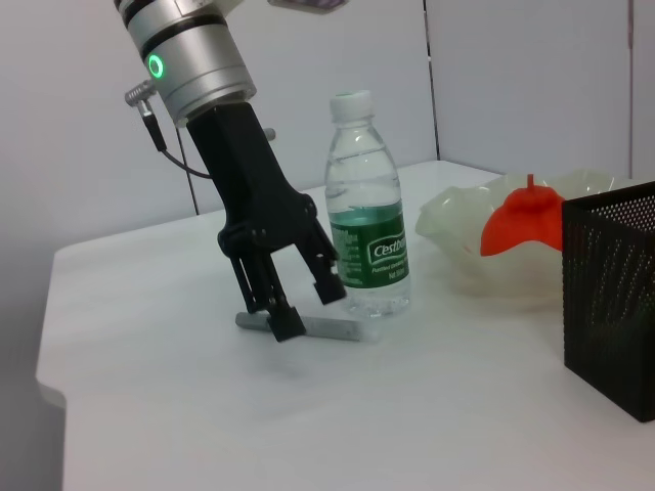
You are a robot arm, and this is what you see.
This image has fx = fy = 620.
Looking through the camera, the surface at (517, 52) is about 77 centimeters away.
Measured point to point, the surface at (298, 184) and the surface at (303, 32) are 22 centimeters apart.
In camera coordinates, the surface at (418, 278) has a depth of 57 centimeters.
Seen from the camera, the surface at (325, 159) lies at a depth of 96 centimeters.
The surface at (37, 52) has a depth from the camera of 79 centimeters.
Measured from the camera, the surface at (230, 206) is 39 centimeters away.
The camera is separated from the surface at (303, 32) by 89 centimeters.
